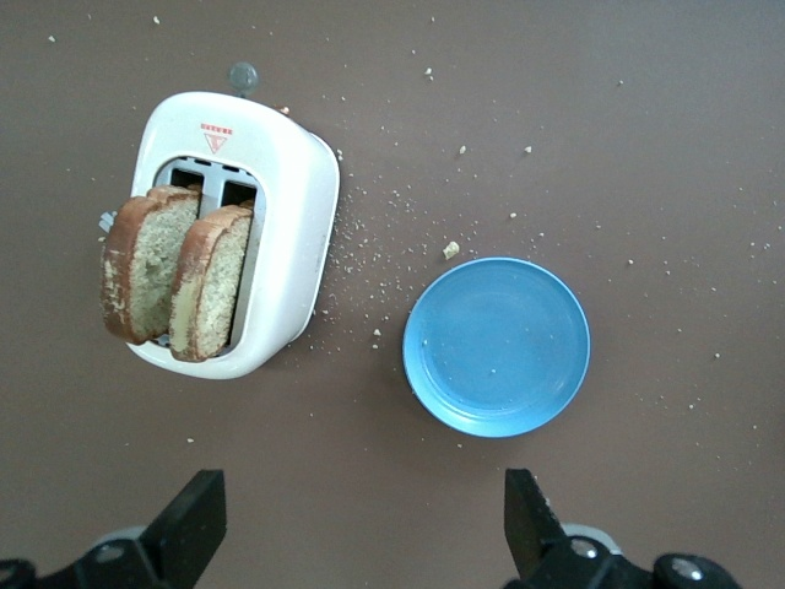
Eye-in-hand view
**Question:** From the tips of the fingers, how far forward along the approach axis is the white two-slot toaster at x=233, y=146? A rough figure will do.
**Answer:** Around 8 inches forward.

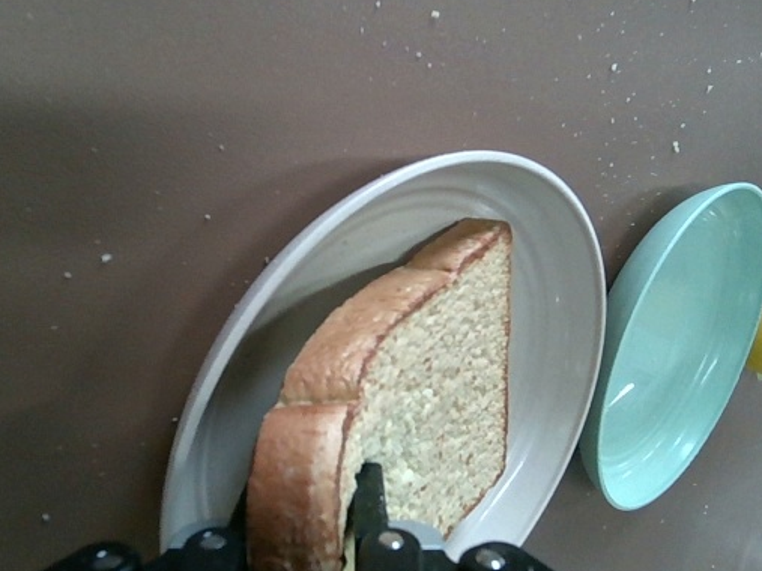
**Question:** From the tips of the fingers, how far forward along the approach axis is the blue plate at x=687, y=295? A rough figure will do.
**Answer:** Around 8 inches forward.

